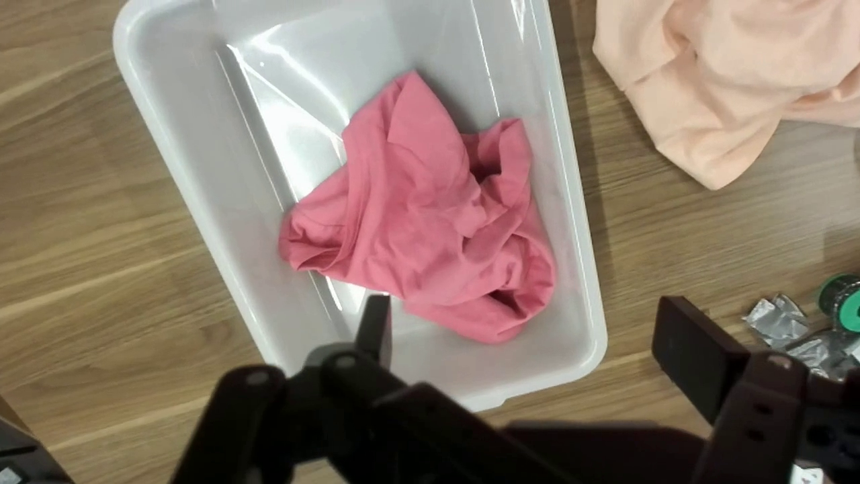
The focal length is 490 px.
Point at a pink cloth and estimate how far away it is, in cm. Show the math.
Location: (416, 226)
Edges: (344, 166), (549, 248)
Size in the image = √((549 − 344)² + (248 − 166)²) = 221 px
True size ≈ 18.9 cm
Distance from the camera = focal length × true size ÷ size in the image = 490 × 18.9 ÷ 221 = 41.9 cm
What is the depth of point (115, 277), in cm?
47.9
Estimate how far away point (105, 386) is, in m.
0.53
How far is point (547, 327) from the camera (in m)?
0.46
